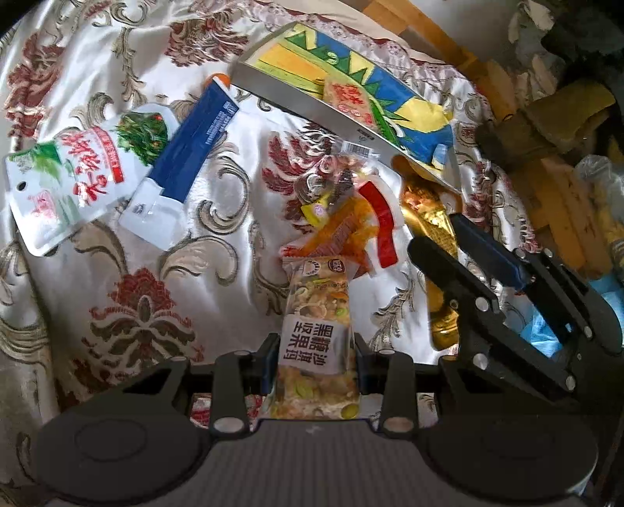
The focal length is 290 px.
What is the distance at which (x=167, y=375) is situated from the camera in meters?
0.080

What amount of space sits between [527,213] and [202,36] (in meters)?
0.694

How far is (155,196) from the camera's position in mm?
183

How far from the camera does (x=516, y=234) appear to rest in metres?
0.417

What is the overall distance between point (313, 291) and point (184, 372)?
0.271 ft

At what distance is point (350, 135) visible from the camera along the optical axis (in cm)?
33.5

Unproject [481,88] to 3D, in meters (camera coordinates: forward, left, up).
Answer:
(0.592, -0.470, 0.513)

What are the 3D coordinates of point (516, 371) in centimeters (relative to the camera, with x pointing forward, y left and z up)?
(9.6, -8.6, -4.3)

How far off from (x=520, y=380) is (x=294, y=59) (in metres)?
0.494

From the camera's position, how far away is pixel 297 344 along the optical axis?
0.125m

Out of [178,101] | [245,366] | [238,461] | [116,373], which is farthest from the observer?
[178,101]

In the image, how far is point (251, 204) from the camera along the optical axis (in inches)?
9.36

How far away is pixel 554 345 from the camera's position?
333 millimetres

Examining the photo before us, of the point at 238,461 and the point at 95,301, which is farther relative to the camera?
the point at 95,301

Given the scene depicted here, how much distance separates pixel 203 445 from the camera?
0.170 ft

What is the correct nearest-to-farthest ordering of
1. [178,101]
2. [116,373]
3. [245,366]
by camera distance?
1. [245,366]
2. [116,373]
3. [178,101]

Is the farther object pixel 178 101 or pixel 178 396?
pixel 178 101

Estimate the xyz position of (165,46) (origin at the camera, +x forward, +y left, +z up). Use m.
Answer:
(0.233, 0.180, 0.269)

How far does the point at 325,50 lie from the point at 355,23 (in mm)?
152

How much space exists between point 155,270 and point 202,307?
0.042 meters

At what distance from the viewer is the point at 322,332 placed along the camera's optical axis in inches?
5.02

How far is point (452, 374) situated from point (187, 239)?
7.72 inches

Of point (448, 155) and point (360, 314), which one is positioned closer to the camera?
point (360, 314)
